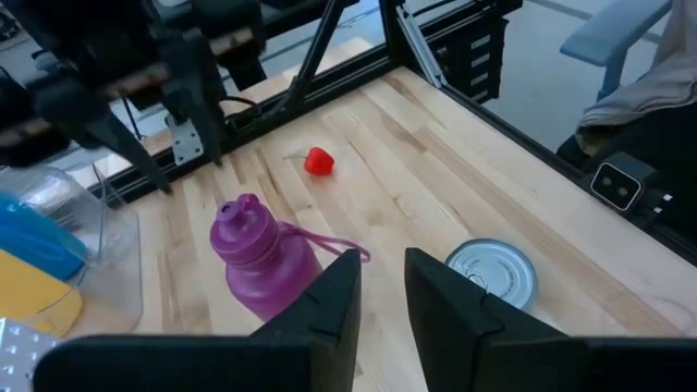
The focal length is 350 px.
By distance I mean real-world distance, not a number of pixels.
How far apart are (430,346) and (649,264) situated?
0.37m

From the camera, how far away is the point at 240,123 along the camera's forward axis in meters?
0.63

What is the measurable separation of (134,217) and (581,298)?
2.015 feet

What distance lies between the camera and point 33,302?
0.41m

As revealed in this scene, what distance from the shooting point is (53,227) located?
0.45 meters

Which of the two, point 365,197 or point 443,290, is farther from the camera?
point 365,197

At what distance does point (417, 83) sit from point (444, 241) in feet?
1.07

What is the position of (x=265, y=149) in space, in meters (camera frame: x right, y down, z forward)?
(-0.146, -0.084, 0.597)

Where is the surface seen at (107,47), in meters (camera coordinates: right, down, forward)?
(-0.146, -0.091, 0.208)

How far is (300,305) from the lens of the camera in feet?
0.23

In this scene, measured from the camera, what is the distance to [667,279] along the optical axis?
0.33 m

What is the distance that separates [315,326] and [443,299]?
0.03 meters

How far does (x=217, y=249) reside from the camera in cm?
23.8

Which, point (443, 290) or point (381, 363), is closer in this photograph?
point (443, 290)

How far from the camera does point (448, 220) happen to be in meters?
0.42

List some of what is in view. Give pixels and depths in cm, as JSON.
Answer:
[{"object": "bottle", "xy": [261, 256], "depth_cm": 24.3}]

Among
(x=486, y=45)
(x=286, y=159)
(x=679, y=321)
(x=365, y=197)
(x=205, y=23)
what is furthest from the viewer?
(x=486, y=45)

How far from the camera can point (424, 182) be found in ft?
1.54
